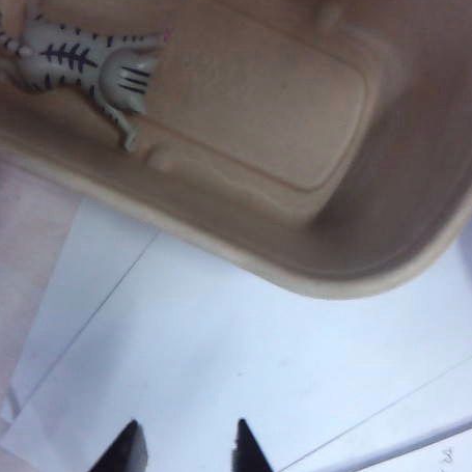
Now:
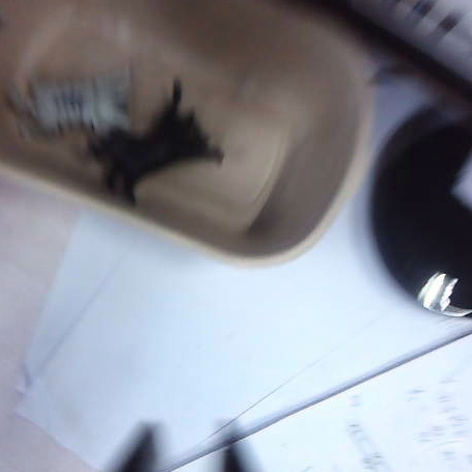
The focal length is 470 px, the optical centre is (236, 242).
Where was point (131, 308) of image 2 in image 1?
[149, 322]
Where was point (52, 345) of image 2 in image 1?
[47, 365]
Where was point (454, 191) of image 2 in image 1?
out of view
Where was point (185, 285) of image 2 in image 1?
[221, 295]
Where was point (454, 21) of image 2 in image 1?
out of view
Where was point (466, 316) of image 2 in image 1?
out of view
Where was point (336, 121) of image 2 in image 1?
[460, 72]
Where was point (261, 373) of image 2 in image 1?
[319, 416]
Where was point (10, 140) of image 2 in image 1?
out of view
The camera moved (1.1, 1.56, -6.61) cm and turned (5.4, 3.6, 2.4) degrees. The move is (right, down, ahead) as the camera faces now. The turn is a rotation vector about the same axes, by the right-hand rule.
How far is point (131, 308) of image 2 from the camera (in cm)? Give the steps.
Same point in image 1: (149, 322)
Lens distortion: small
With the camera's turn undone = (149, 322) rotated by (-5.4, -3.6, -2.4) degrees = (120, 374)
Shift in y = 374 - 308 = 66 px
Pixels from centre = 374 - 242 = 132 px
Depth = (focal length * move down - pixels from centre * move ahead) / shift = (470 * 1.56 - 132 * (-6.61)) / 66 = (733.2 - (-872.52)) / 66 = 1605.72 / 66 = 24.3 cm
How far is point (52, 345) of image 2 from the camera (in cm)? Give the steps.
Same point in image 1: (47, 365)
Lens distortion: small
With the camera's turn undone = (47, 365) rotated by (-5.4, -3.6, -2.4) degrees = (12, 427)
Shift in y = 427 - 345 = 82 px
Pixels from centre = 427 - 242 = 185 px
Depth = (focal length * move down - pixels from centre * move ahead) / shift = (470 * 1.56 - 185 * (-6.61)) / 82 = (733.2 - (-1222.85)) / 82 = 1956.05 / 82 = 23.9 cm
